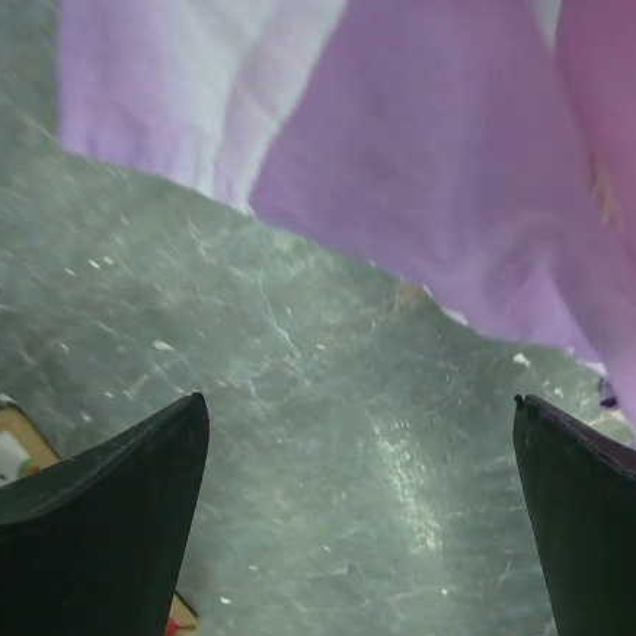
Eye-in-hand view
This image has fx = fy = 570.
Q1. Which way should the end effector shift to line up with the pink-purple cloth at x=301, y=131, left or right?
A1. left

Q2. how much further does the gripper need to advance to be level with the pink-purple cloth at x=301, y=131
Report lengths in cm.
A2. 9.1 cm

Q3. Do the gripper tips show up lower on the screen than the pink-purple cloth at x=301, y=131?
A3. yes

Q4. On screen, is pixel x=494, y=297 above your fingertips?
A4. yes

